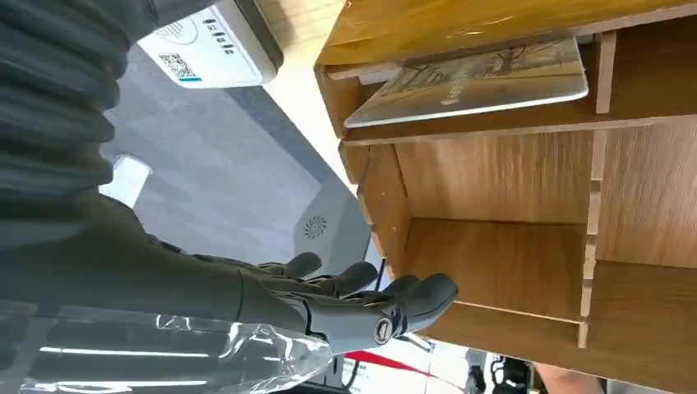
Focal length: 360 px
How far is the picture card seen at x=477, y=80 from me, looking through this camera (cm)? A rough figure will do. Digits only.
9

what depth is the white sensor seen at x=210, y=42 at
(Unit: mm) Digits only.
201

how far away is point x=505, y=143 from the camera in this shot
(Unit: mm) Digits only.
176

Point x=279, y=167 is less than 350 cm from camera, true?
Yep.

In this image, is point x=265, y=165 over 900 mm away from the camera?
Yep.

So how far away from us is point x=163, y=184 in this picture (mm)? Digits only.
3006

